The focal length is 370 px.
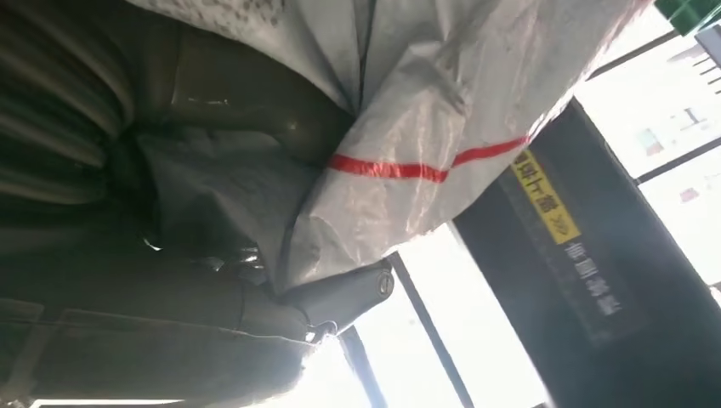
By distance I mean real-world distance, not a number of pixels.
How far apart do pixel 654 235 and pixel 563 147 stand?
9.5cm

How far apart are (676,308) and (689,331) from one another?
0.02 m

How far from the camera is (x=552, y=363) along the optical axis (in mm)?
277

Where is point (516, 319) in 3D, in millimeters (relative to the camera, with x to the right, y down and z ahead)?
(123, 86, 284)

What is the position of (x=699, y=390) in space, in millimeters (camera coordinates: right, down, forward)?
(244, 131, 262)

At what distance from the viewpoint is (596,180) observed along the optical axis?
29.1cm

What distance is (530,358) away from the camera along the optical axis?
0.918 ft

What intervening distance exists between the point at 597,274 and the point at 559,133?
0.380ft

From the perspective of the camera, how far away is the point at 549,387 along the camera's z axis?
10.84 inches

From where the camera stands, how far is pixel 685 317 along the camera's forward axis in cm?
27.0

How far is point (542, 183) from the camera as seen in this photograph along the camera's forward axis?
0.29 meters

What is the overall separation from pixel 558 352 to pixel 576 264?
0.07m

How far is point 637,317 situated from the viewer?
27.3 cm

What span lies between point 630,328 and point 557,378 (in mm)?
66

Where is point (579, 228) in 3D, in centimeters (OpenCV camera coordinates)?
(17.4, 1.5, 28.7)

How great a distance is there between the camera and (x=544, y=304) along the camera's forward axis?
0.28 metres

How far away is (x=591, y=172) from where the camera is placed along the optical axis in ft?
0.96

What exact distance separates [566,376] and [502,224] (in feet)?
0.41
